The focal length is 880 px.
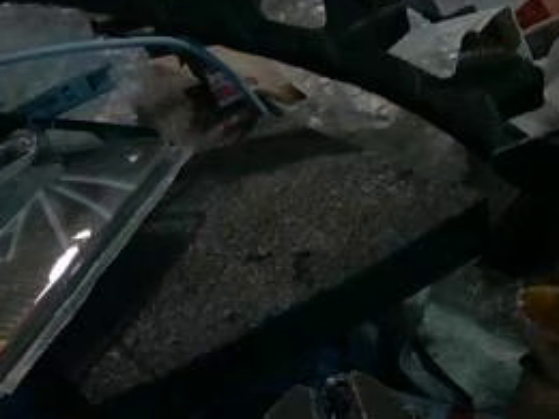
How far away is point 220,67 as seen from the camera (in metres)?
0.380

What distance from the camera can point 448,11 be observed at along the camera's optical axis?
0.577 m

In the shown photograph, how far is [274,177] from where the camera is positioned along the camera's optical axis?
0.319 m

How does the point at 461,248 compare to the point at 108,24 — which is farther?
the point at 108,24

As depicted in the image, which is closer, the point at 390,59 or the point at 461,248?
the point at 461,248

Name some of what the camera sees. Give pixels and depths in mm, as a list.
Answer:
- slab (280, 248): 274 mm

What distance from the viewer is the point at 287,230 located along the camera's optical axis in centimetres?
28.3

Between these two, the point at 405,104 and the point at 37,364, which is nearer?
the point at 37,364

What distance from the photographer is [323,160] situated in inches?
12.81

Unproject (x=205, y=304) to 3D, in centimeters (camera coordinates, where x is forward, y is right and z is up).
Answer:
(25.4, -2.1, -2.7)

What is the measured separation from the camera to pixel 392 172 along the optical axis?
0.305m

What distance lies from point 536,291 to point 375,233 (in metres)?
0.082

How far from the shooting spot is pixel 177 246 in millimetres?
287

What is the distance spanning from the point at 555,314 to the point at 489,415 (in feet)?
0.192

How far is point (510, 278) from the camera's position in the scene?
1.097 feet

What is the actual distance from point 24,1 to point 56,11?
0.046ft

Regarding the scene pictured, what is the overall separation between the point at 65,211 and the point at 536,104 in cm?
18.1

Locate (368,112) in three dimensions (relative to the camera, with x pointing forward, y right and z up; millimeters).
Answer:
(382, 38, 41)
